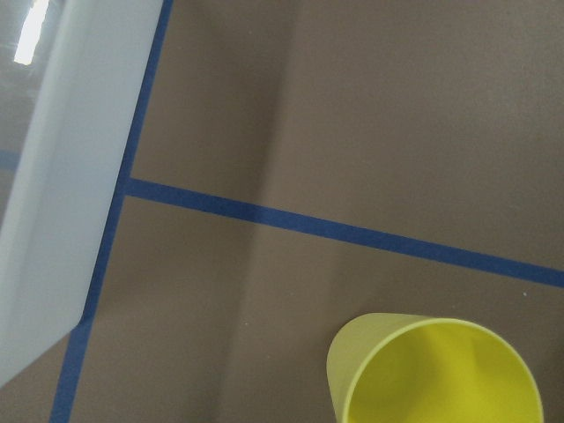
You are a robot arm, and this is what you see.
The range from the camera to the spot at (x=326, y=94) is 23.5 centimetres.
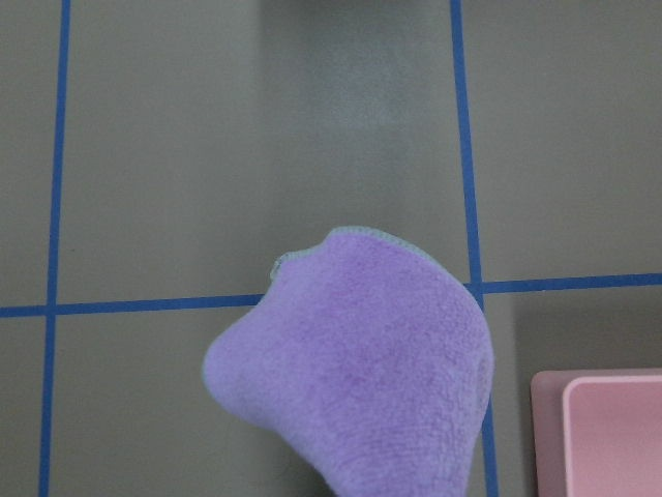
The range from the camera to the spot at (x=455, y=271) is 42.6 centimetres.
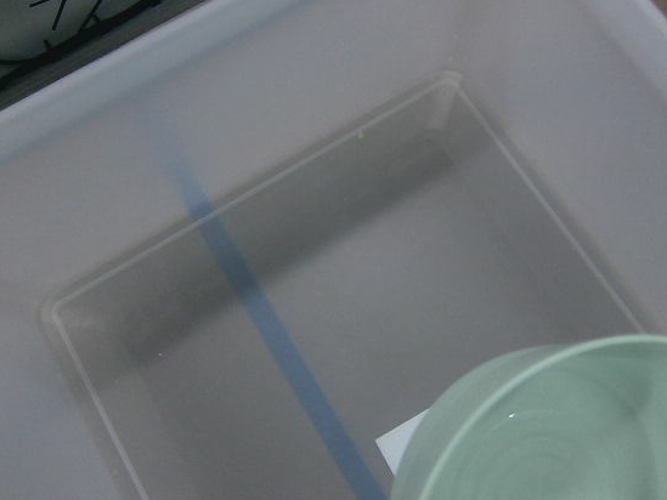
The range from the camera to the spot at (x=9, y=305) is 22.8 centimetres.
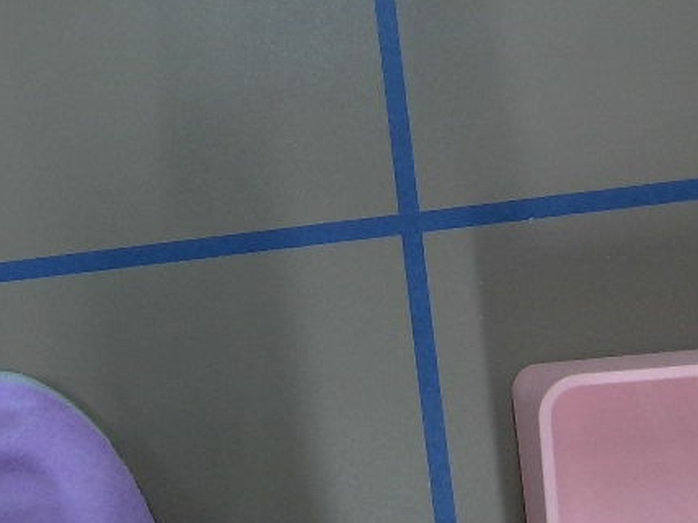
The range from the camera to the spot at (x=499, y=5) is 36.4 centimetres.
